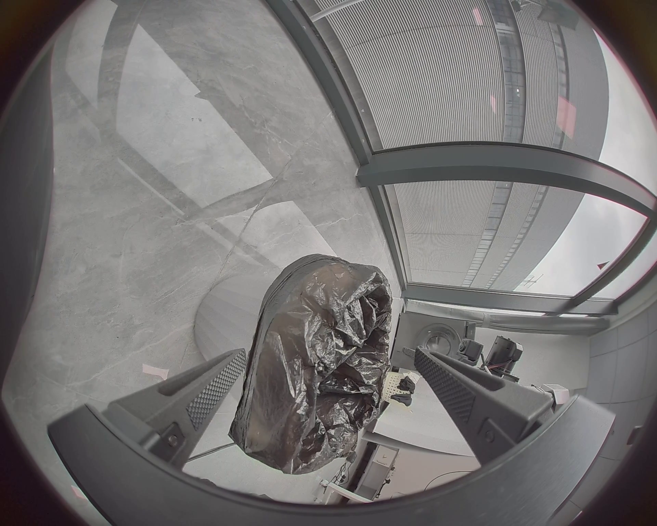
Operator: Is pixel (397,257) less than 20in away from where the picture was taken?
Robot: No.
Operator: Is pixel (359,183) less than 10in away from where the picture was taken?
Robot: No.
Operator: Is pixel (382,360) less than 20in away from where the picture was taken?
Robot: Yes.
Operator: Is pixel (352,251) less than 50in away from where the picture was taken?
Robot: Yes.
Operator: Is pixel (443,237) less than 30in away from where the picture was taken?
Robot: No.
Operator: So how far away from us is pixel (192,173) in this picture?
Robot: About 21.3cm.
